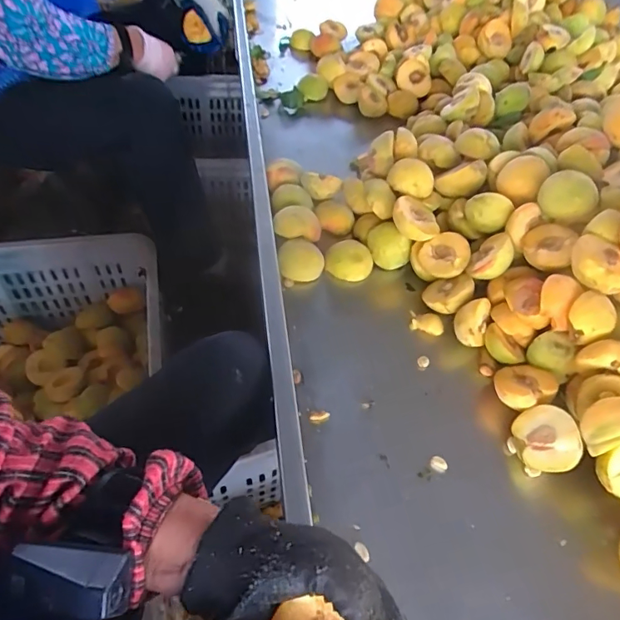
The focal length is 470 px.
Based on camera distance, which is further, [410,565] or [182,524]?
[410,565]

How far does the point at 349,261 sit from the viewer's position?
602 millimetres

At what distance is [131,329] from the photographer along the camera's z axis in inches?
35.66

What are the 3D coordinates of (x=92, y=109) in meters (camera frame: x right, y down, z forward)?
(-0.411, -0.380, 0.892)

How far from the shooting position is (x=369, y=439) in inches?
18.99

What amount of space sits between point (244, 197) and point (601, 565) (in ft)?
3.186

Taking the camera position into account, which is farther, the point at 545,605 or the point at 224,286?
the point at 224,286

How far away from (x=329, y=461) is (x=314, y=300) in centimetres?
21.9

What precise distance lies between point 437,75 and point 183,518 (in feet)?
3.251

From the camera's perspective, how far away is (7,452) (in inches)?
11.77

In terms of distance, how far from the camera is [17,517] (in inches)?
11.89

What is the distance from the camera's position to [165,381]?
472 mm

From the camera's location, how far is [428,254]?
0.600 meters

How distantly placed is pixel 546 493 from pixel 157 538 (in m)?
0.388

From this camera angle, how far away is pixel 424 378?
540 mm

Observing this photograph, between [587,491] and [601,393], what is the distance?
0.111 metres

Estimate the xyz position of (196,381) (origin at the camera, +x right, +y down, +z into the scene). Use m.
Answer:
(-0.112, 0.071, 0.463)

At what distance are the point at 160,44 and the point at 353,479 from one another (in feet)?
3.055

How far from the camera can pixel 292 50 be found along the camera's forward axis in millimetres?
1130

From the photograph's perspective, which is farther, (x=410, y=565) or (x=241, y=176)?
(x=241, y=176)

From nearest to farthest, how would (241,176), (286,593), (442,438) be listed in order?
(286,593), (442,438), (241,176)

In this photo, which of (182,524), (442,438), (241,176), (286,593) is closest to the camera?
(286,593)

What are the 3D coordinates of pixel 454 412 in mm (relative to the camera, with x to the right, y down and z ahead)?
(162, 114, 519)
